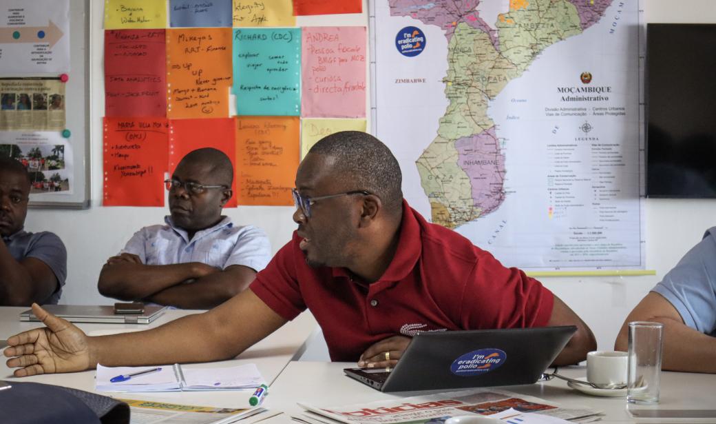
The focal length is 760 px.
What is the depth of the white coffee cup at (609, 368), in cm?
150.8
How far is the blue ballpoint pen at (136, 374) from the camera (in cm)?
167.5
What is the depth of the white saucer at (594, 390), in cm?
148.4
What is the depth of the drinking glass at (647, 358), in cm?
142.5
